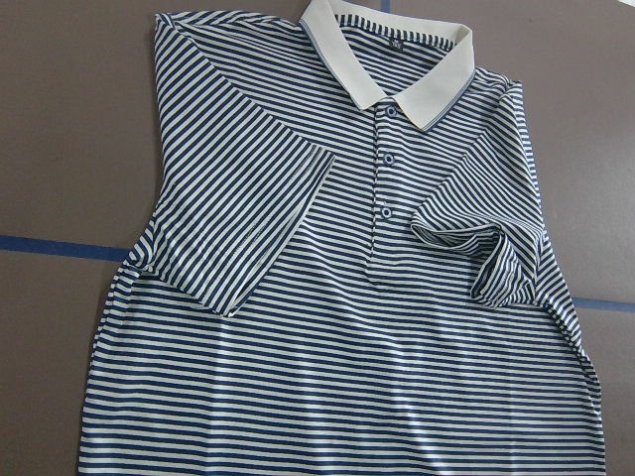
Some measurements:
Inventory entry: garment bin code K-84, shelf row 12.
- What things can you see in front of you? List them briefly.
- A striped polo shirt on a brown surface with blue lines
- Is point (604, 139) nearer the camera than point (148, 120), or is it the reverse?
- point (148, 120)
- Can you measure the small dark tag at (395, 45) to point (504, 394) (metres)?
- 0.349 meters
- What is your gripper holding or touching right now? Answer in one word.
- Nothing
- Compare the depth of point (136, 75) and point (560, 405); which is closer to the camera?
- point (136, 75)
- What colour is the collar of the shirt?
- Cream or off-white
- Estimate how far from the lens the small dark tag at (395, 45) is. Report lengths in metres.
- 0.458 meters
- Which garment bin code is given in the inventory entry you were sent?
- The garment bin code is K-84.
